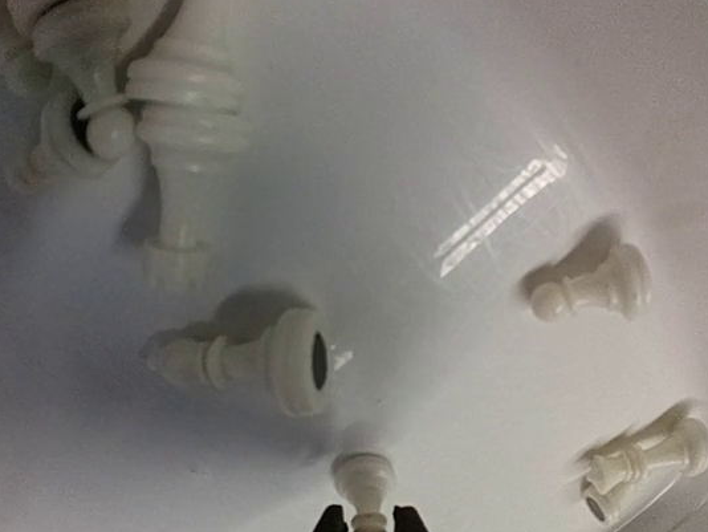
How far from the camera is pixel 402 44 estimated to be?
2.56 inches

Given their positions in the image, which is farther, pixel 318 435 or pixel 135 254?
pixel 318 435

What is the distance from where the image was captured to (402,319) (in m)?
0.086

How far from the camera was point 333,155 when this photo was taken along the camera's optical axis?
0.237 ft

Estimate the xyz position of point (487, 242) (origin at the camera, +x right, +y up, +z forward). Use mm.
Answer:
(25, 5, 80)

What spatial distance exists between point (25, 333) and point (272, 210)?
66 millimetres

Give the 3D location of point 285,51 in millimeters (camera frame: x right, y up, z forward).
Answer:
(-11, 34, 64)

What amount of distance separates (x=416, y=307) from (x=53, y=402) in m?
0.091

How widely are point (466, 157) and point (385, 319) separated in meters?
0.034

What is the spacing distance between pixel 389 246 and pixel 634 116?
56mm

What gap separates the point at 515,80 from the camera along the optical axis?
6.8cm

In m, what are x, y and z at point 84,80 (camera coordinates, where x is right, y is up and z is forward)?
(-0.042, 0.029, 0.057)

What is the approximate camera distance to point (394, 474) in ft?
0.344

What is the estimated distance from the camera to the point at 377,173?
74 millimetres

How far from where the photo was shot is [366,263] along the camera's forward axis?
8.1cm

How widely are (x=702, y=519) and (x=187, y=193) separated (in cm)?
19.5

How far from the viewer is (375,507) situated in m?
0.097

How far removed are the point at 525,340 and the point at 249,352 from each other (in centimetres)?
5.7

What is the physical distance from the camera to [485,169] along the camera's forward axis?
75 millimetres

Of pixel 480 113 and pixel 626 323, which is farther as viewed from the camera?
pixel 626 323

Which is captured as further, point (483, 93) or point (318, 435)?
point (318, 435)
